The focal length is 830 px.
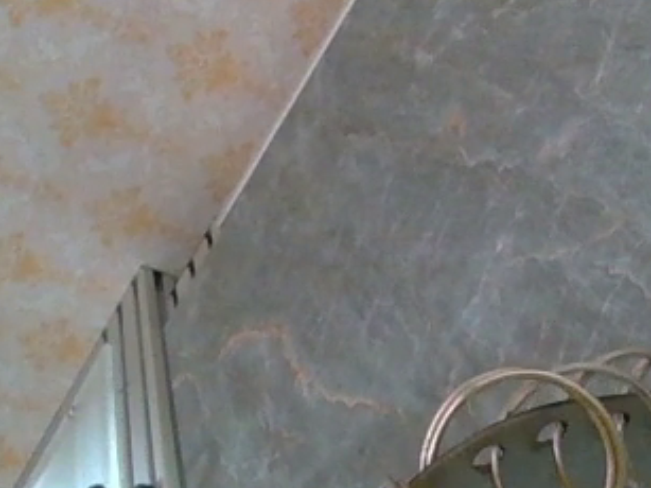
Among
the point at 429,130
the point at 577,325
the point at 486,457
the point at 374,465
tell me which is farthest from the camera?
the point at 429,130

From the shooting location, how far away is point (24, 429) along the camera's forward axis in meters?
0.784

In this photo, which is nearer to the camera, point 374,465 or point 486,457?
point 486,457

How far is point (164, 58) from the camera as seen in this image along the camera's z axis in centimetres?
61.1

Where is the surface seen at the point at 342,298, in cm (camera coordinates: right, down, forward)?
(0.9, 2.7, 41.3)

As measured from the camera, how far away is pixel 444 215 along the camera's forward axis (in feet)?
1.181

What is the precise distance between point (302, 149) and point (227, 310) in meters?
0.111

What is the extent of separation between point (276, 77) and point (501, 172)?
1.107 ft

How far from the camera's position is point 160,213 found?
2.245 ft

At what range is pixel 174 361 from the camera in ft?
1.895

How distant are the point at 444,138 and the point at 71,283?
423 mm

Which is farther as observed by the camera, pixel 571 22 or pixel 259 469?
pixel 259 469

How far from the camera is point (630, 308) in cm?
25.4

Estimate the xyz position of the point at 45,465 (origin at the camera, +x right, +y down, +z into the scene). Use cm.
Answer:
(-24.2, 19.4, 76.3)

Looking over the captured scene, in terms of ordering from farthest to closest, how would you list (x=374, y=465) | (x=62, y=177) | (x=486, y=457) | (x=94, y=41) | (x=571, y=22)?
(x=62, y=177)
(x=94, y=41)
(x=374, y=465)
(x=571, y=22)
(x=486, y=457)

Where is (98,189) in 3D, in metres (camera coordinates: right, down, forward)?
(-0.171, -0.041, 0.660)

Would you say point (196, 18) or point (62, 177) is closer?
point (196, 18)

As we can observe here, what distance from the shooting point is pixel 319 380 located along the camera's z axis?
1.333 feet

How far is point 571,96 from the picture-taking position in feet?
1.018

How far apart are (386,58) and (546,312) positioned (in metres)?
0.214

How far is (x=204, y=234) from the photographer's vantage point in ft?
2.144

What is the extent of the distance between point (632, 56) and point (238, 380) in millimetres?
292

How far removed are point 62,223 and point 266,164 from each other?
0.674ft
